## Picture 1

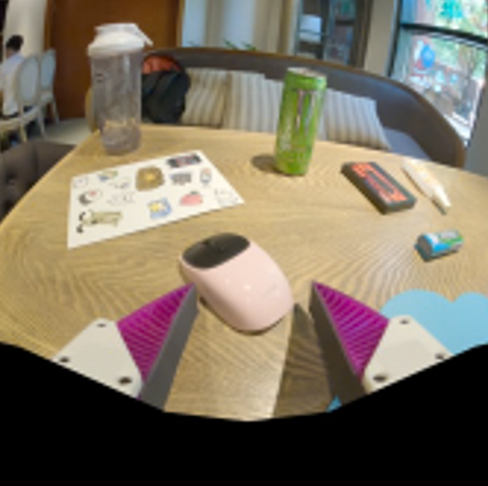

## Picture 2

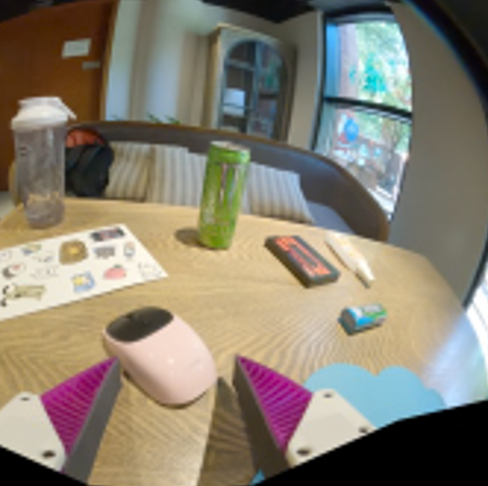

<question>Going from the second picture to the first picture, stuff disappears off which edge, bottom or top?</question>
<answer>Top</answer>
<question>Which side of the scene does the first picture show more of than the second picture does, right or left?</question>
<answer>Left</answer>
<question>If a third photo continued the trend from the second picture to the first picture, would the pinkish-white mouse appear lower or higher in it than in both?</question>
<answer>Higher</answer>
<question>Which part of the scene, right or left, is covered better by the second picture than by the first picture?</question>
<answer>Right</answer>
